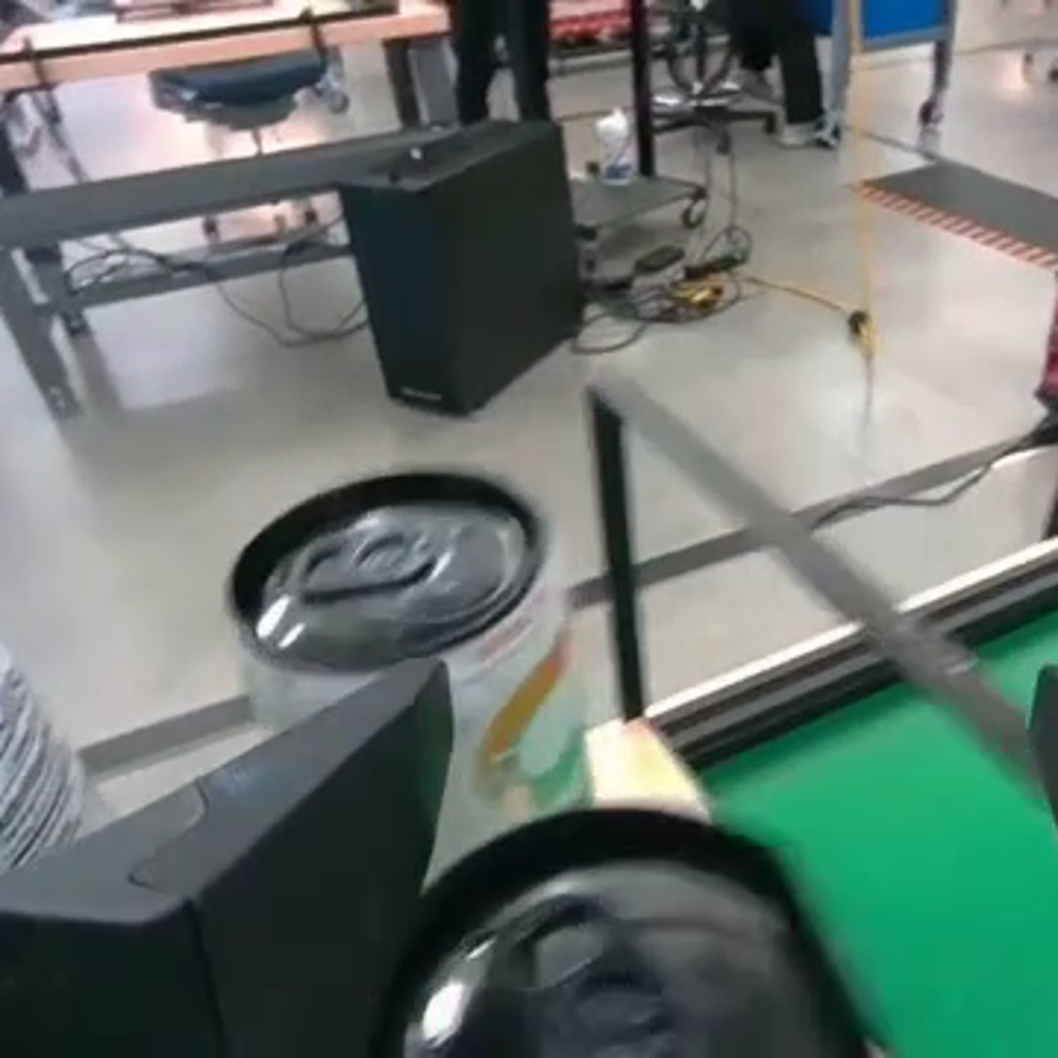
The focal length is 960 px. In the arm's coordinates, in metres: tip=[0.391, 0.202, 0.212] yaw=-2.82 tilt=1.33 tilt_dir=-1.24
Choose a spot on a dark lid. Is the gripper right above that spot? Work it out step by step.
Dark lid: at (418, 568)
Where the gripper would land: below the image
Offset right in the image: about -0.050 m
Offset up in the image: about 0.049 m
Image right, in the arm's axes = (cos(yaw), sin(yaw)) = (cos(-2.82), sin(-2.82)) = (-0.949, -0.316)
Image up, in the arm's axes = (-sin(yaw), cos(yaw)) = (0.316, -0.949)
Move = offset right * image right + offset up * image up = -0.050 * (-0.949, -0.316) + 0.049 * (0.316, -0.949) = (0.063, -0.031) m
New position = tip + move = (0.391, 0.202) + (0.063, -0.031) = (0.454, 0.171) m
Distance to move = sqrt(0.063^2 + (-0.031)^2) = 0.070 m
Lined up (within 0.02 m)? 0.070 >= 0.02, so no
